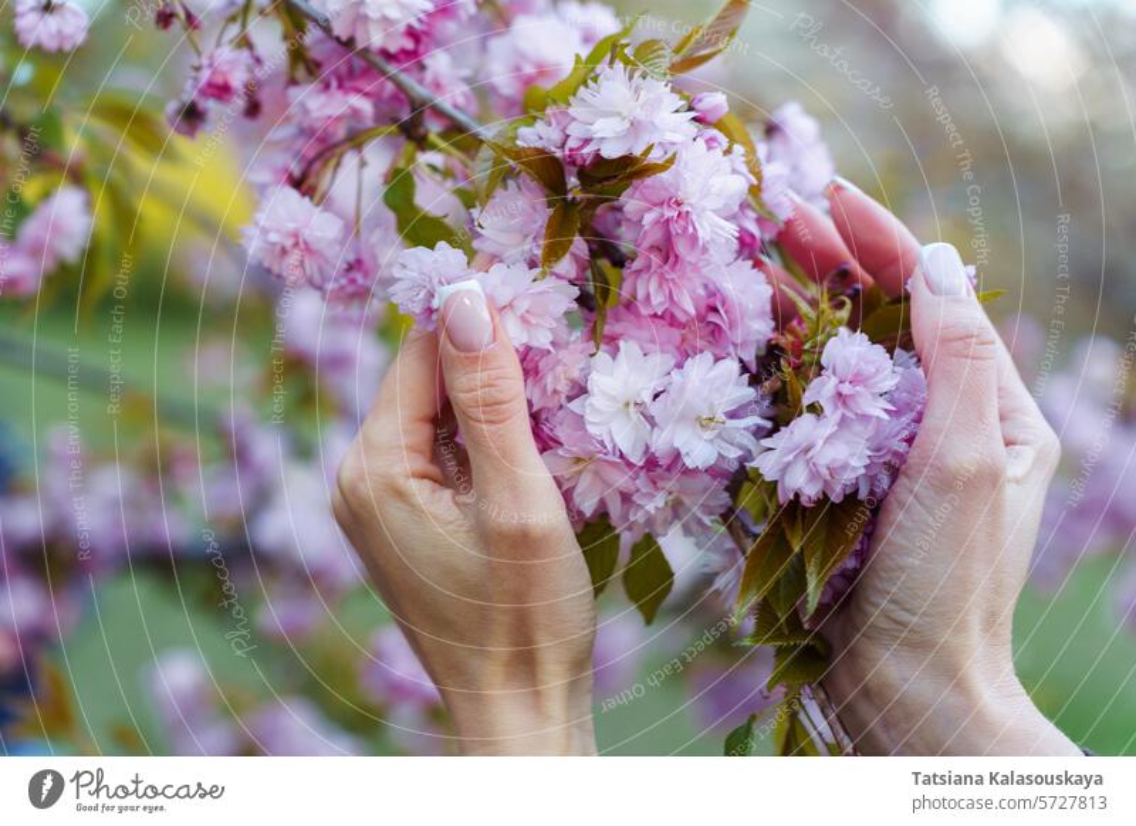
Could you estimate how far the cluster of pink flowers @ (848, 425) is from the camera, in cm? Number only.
40.2
